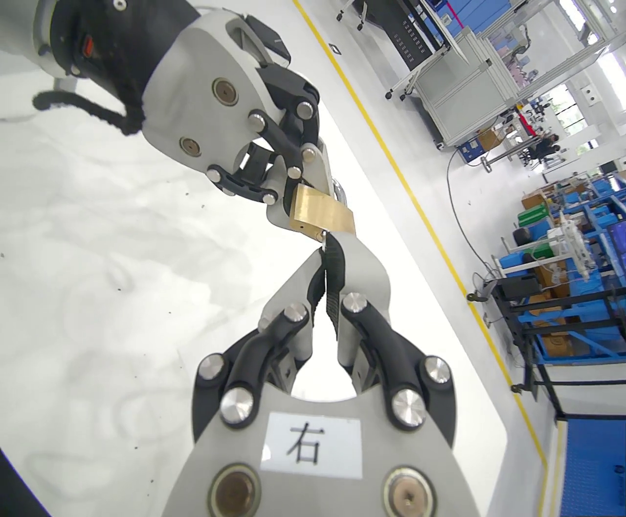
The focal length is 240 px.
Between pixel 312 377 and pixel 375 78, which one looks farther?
pixel 375 78

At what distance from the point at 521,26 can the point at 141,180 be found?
383.7 cm

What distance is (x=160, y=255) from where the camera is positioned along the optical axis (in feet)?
0.835

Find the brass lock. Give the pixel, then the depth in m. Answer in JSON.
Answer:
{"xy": [322, 215], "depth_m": 0.144}

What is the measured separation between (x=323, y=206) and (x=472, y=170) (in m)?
4.276

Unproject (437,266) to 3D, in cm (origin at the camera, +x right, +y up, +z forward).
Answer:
(104.7, -16.9, 206.1)

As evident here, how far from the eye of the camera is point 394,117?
2.571 meters

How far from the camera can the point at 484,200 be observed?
3389 millimetres

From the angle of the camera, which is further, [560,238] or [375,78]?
[560,238]

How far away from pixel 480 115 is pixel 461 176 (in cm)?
76.4

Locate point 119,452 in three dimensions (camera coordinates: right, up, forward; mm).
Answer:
(-184, -188, 186)

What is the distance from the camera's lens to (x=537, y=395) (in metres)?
2.431

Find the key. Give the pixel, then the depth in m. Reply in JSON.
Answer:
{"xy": [319, 234], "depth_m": 0.148}

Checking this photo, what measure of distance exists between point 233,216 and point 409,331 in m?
0.373

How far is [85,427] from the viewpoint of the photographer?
0.178m

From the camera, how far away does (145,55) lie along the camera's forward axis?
9.4 cm

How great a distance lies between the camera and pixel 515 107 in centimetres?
269.9

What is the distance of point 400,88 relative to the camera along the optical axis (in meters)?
2.953

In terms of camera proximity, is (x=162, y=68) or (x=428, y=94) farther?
(x=428, y=94)
